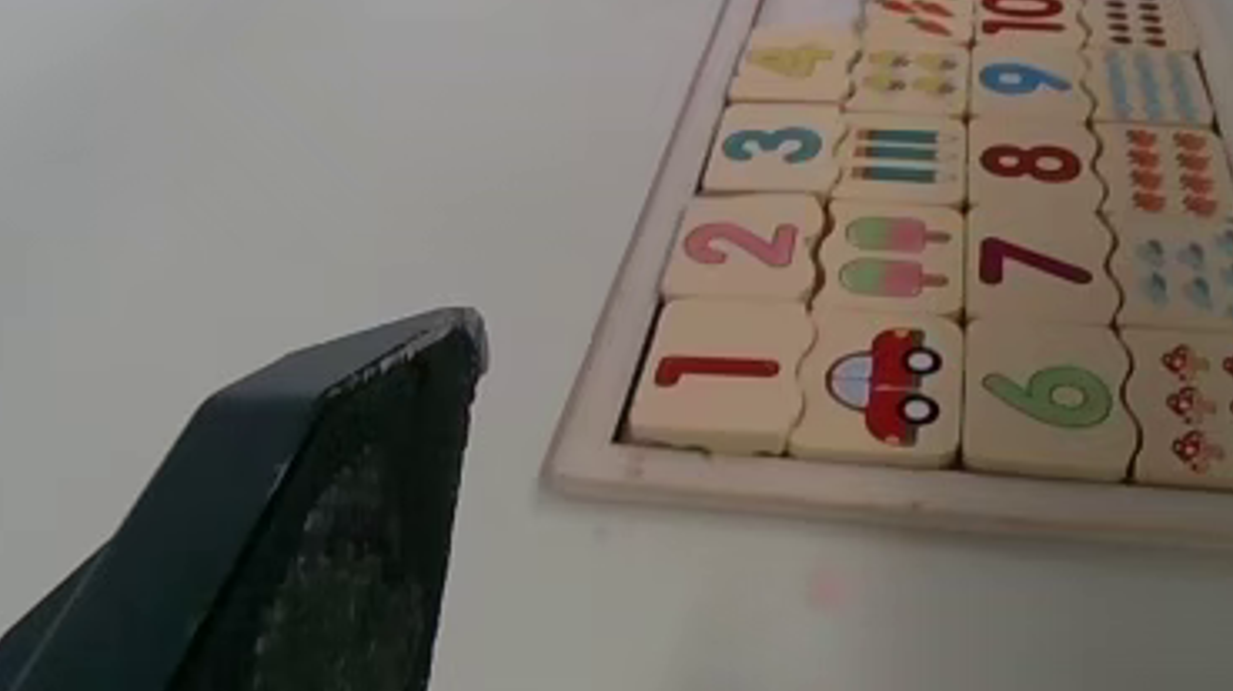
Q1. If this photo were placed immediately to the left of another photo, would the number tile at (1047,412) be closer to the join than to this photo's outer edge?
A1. Yes

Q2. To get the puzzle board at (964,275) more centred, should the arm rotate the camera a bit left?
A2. No

